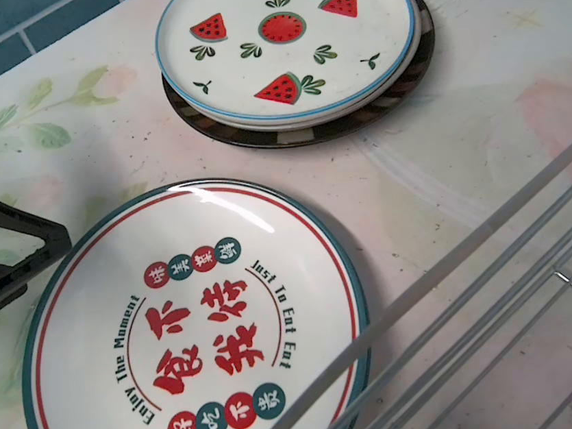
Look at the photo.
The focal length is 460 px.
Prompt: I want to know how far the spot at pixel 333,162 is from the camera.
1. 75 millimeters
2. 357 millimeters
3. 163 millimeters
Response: 2

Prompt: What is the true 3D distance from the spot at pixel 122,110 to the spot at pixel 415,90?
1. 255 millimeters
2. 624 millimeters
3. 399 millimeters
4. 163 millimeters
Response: 1

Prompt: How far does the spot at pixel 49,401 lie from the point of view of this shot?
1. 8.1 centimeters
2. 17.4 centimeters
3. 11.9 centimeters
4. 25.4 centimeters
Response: 4

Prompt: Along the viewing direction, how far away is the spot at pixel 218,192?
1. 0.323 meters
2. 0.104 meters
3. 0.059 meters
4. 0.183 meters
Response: 1

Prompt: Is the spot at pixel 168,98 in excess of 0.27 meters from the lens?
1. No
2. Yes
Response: 2

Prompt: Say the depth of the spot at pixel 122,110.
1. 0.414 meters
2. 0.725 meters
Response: 1

